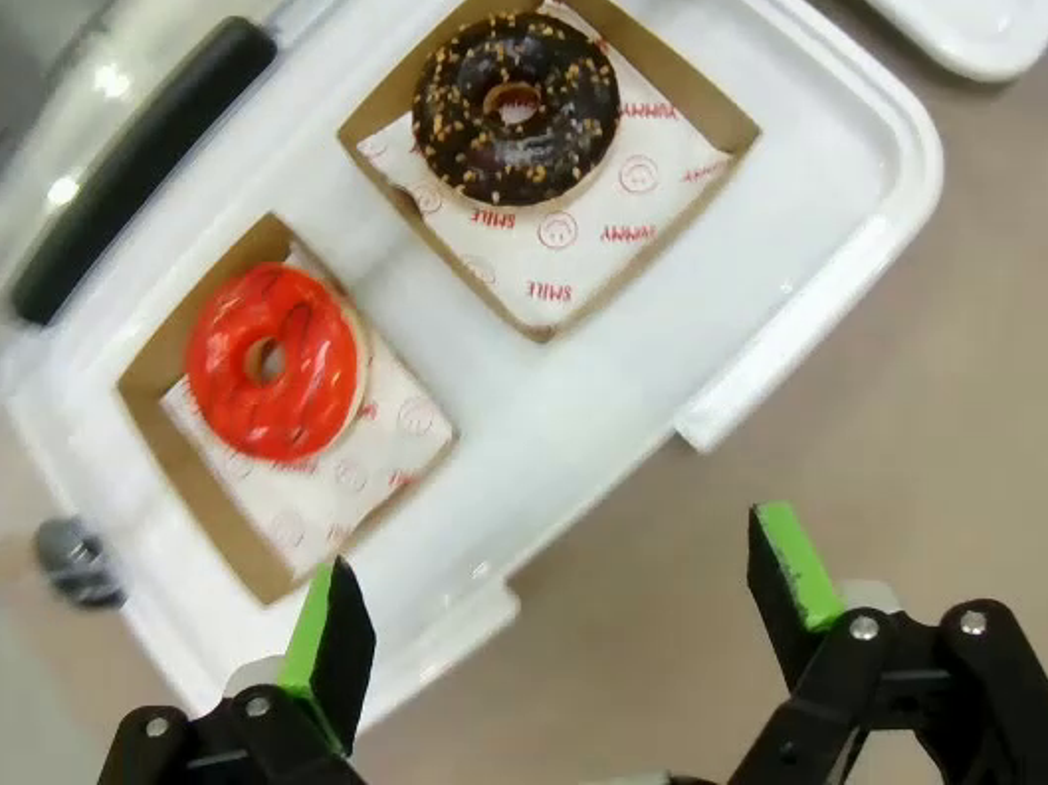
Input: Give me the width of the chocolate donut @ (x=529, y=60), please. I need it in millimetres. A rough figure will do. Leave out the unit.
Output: 88
